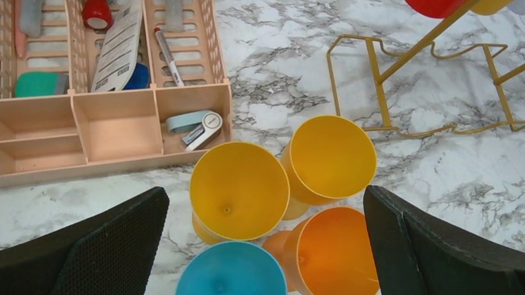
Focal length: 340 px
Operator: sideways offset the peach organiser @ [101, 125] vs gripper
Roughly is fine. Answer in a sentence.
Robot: Seen from the wrist camera, the peach organiser @ [101, 125] is offset from the fingertips by 0.20m to the left.
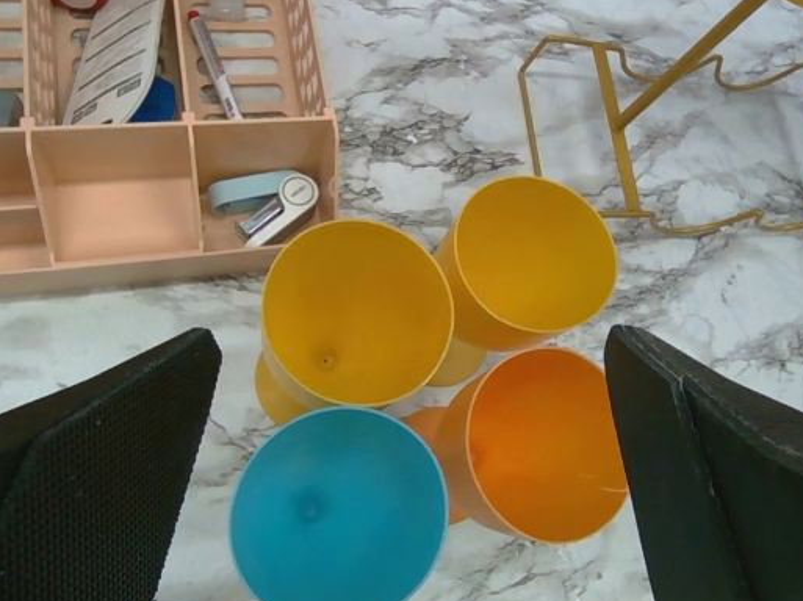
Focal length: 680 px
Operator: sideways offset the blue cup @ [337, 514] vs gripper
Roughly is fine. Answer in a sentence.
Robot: Seen from the wrist camera, the blue cup @ [337, 514] is offset from the fingertips by 0.05m to the left.
